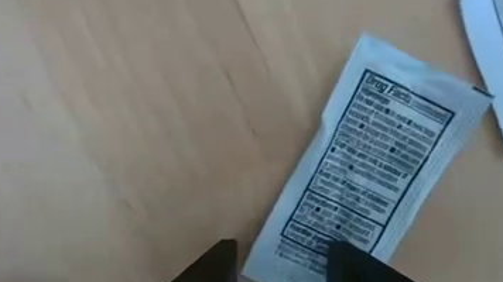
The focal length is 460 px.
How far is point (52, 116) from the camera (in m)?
0.104
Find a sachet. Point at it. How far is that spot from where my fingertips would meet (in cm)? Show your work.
Where the fingertips would meet: at (273, 263), depth ≈ 11.0 cm
Sachet: at (365, 168), depth ≈ 10.3 cm
Ahead = object depth - fingertip depth = 10.3 - 11.0 = -0.7 cm
Right of the fingertips ≈ 2.0 cm
Down from the fingertips ≈ -2.3 cm
Distance = √(ahead² + right² + down²) = √((-0.7)² + 2.0² + (-2.3)²) = 3.1 cm
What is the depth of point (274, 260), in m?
0.105
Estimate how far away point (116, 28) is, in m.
0.102
